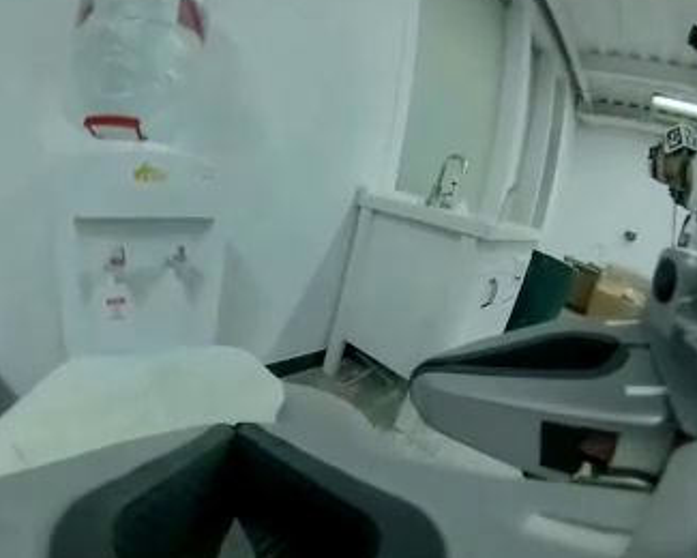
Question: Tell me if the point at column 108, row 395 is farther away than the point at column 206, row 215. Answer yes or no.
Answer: no

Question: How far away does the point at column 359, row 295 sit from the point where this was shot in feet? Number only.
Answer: 4.5

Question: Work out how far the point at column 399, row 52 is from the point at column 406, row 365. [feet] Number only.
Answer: 4.3

